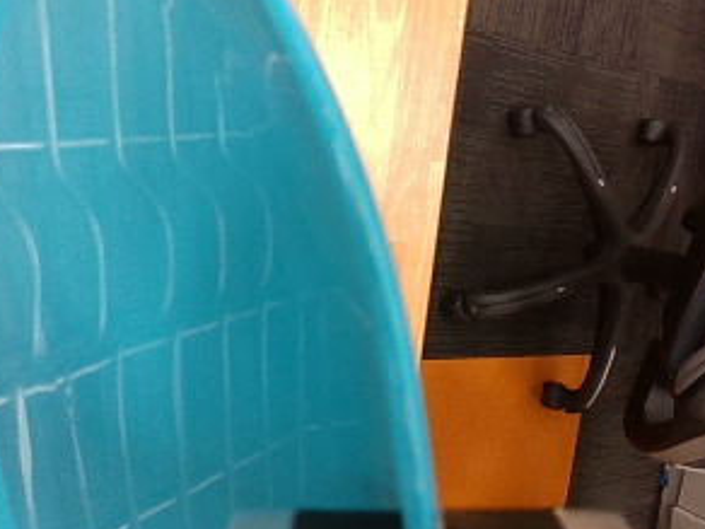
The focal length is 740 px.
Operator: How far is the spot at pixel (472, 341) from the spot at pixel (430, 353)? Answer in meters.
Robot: Approx. 0.10 m
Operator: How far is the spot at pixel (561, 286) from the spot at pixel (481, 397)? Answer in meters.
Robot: Approx. 0.28 m
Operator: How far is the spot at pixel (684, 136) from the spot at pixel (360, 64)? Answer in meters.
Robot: Approx. 1.33 m
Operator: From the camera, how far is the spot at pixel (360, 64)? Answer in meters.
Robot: Approx. 0.36 m
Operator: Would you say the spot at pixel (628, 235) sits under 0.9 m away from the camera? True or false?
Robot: False
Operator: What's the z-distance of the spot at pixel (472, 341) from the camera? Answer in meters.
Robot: Approx. 1.40 m
